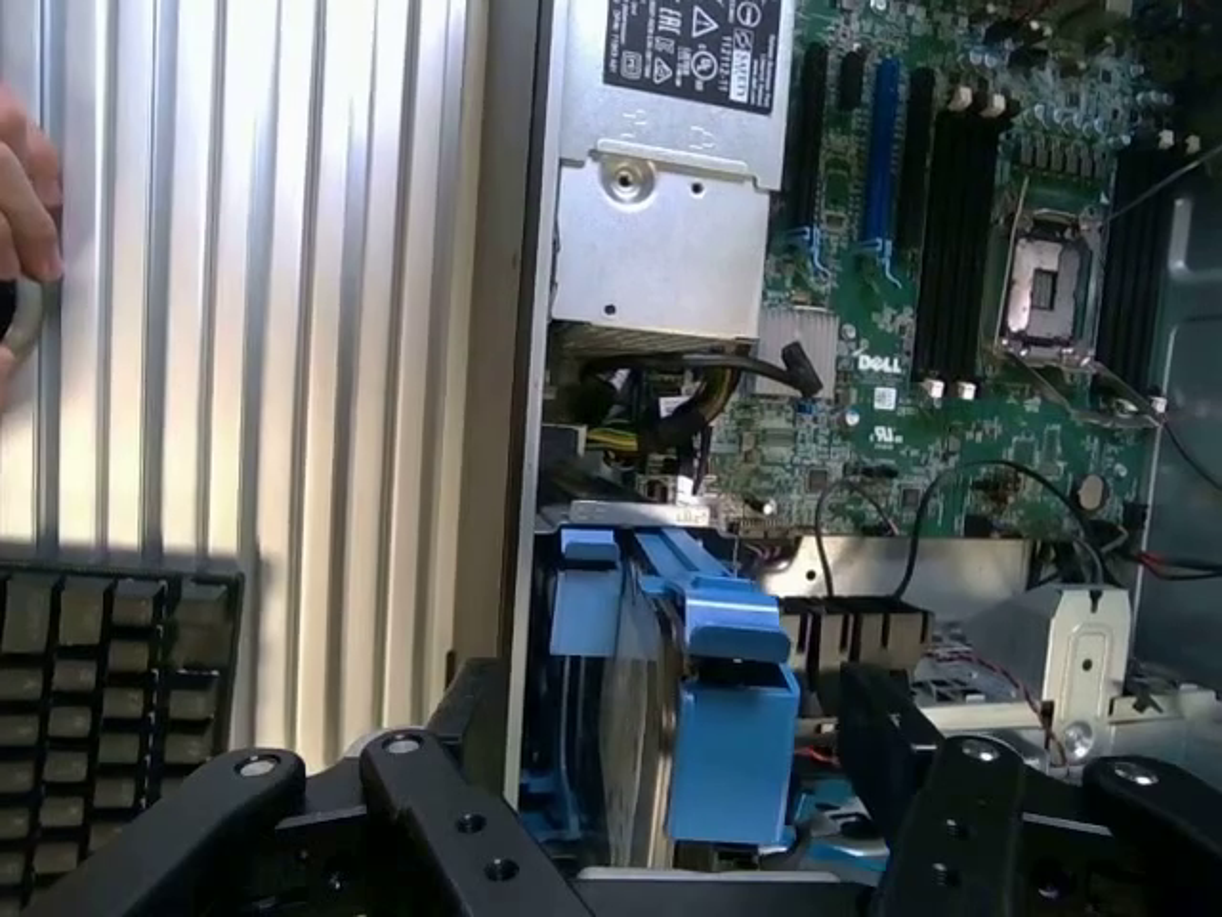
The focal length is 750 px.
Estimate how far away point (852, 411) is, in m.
0.396
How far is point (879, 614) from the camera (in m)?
0.333
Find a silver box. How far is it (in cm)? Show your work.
Position in the image: (669, 180)
Endpoints: (560, 154), (781, 171)
Size in the image = √((781 − 560)² + (171 − 154)²) = 222 px
Real size ≈ 6.6 cm
Distance from the camera = focal length × real size ÷ size in the image = 750 × 6.6 ÷ 222 = 22.3 cm
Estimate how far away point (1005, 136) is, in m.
0.409
